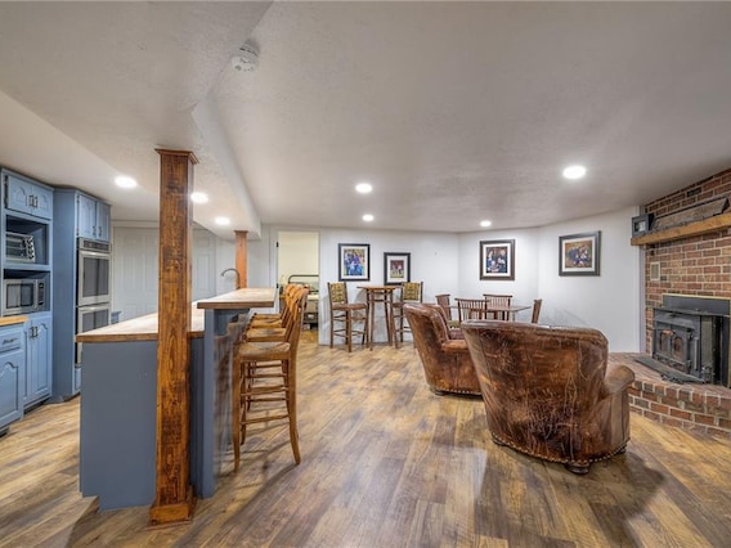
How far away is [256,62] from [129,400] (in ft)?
5.93

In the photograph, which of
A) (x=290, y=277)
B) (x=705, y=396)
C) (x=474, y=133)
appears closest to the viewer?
(x=474, y=133)

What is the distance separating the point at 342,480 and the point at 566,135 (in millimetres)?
2512

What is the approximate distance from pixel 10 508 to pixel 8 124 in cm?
215

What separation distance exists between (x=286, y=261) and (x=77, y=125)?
24.1ft

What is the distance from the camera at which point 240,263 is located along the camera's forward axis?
480 cm

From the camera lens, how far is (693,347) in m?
2.92

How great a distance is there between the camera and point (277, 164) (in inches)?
104

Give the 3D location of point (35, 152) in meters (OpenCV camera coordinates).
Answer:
(-2.36, -0.87, 2.45)

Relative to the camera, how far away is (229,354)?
2322 mm

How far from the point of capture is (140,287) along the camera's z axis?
5619 millimetres

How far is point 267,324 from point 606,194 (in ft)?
12.2

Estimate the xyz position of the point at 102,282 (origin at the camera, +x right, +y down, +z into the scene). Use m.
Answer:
(-2.94, 0.09, 3.81)

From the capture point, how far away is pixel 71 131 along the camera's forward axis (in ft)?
5.26

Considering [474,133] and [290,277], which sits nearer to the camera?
[474,133]

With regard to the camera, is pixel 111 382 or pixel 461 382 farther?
pixel 461 382

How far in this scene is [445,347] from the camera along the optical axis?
11.0ft

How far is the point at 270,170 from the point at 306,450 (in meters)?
2.19

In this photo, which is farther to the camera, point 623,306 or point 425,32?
point 623,306

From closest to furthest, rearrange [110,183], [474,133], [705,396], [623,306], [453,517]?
[453,517] < [474,133] < [705,396] < [110,183] < [623,306]

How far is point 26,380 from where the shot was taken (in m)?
2.93

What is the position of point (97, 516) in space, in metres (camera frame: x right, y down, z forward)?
(-1.38, 1.25, 1.76)

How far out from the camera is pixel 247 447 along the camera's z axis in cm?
244
